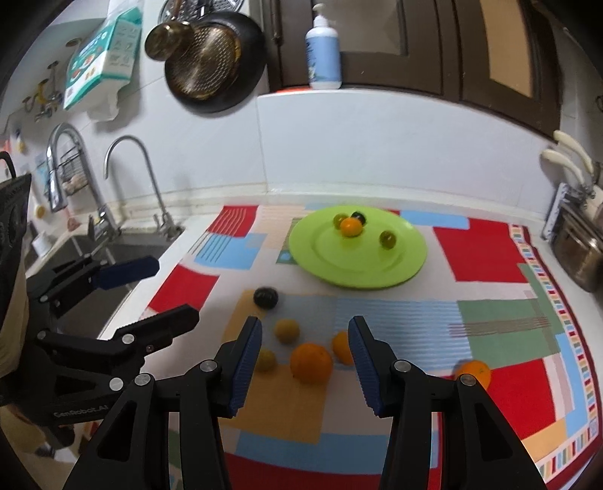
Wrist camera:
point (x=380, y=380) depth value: 7.2 centimeters.
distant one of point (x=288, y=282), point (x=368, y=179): Point (x=368, y=179).
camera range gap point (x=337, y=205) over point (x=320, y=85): 11.8 centimeters.
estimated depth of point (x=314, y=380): 19.3 centimeters.
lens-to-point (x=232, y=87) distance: 31.3 centimeters.
